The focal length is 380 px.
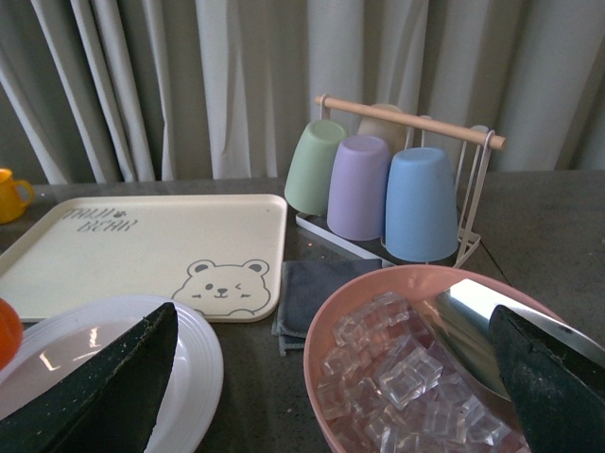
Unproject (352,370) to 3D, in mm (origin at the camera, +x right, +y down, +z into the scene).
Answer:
(37, 104, 279)

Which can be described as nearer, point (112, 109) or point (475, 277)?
point (475, 277)

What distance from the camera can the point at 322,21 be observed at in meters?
0.543

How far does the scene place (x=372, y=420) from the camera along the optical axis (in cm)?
24.9

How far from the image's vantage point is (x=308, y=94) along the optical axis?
2.050 feet

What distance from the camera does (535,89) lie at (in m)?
0.617

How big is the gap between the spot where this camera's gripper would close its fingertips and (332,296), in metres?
0.197

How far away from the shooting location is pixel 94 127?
2.072 feet

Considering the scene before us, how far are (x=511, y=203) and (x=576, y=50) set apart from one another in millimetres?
247

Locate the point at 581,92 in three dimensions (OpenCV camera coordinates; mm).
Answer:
(461, -228, 615)

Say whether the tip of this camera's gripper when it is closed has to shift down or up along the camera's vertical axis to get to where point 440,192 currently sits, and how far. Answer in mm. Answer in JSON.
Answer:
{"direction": "up", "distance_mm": 60}

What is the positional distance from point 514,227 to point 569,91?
0.264 m

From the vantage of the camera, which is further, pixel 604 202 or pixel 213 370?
pixel 604 202

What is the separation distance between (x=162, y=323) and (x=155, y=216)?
0.529m

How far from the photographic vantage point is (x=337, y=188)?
417mm

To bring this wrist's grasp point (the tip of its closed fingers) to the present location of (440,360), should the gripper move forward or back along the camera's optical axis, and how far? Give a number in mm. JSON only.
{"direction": "forward", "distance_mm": 183}

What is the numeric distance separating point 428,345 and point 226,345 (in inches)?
7.54

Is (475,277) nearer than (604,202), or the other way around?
(475,277)

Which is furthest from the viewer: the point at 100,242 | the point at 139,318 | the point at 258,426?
the point at 100,242

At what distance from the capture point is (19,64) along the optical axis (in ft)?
1.881

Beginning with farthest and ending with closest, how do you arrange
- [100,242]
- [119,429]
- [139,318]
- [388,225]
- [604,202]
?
[604,202] > [100,242] > [388,225] > [139,318] > [119,429]

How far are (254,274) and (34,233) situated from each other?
0.341 m

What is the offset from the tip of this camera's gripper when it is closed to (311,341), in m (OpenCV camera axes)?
(-0.002, 0.055, 0.163)

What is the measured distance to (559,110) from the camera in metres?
0.621

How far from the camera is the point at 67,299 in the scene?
432mm

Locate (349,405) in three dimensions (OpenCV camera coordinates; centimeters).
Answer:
(3.2, 12.0, 25.8)

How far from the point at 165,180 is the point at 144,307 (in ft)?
1.216
